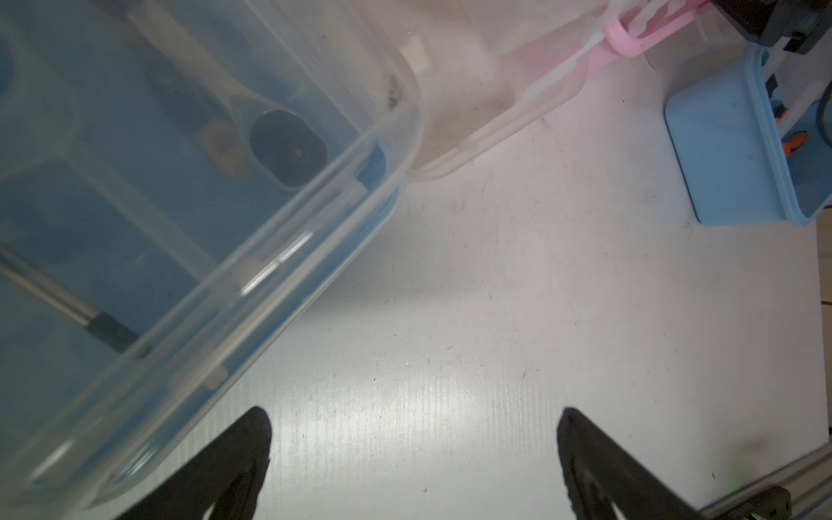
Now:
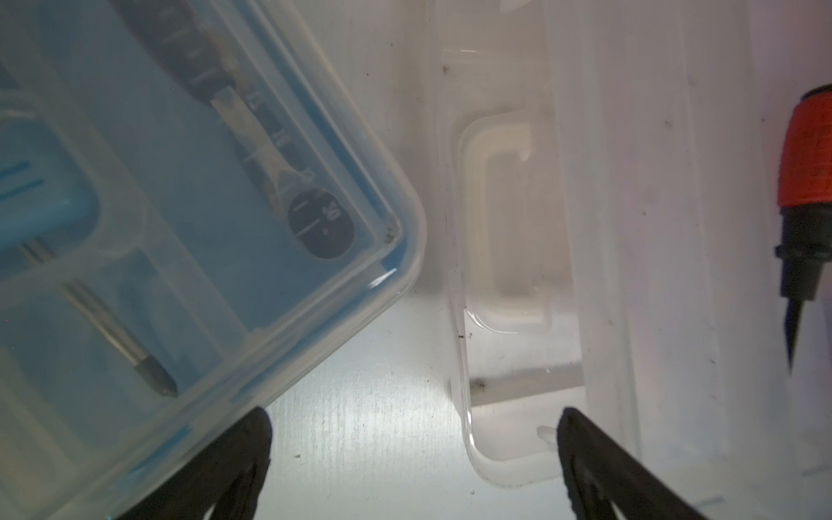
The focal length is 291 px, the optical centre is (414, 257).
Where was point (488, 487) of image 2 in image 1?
[441, 481]
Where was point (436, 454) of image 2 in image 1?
[386, 455]
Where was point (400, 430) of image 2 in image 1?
[345, 434]
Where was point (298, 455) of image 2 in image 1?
hidden
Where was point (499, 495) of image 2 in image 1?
[453, 487]
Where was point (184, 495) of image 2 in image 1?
on the gripper
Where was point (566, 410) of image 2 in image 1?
on the gripper
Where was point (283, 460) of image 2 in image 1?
hidden
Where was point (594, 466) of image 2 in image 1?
on the gripper
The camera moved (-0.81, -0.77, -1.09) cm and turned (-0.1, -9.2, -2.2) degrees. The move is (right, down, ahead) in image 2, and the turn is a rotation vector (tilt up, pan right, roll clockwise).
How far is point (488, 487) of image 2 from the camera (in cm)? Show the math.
Same point in image 1: (441, 481)
Lens distortion: small, but non-square pixels can throw off triangulation
Estimated depth ≈ 21.2 cm
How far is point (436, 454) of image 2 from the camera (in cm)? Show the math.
Same point in image 1: (386, 455)
Lens distortion: small, but non-square pixels can throw off triangulation
Estimated depth ≈ 20.4 cm
